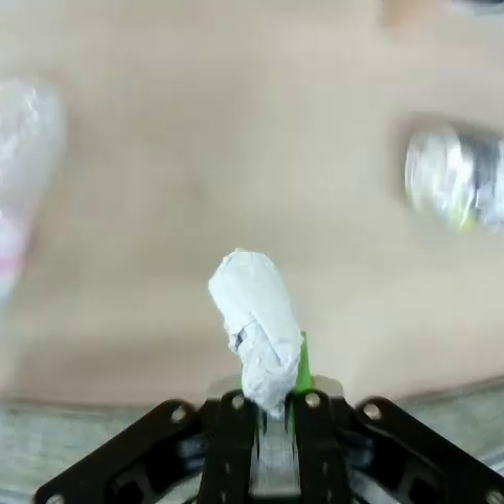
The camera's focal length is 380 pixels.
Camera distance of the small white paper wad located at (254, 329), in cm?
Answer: about 11.8 cm
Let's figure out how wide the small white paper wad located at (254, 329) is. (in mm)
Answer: about 23 mm
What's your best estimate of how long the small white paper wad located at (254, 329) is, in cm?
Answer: about 5.1 cm
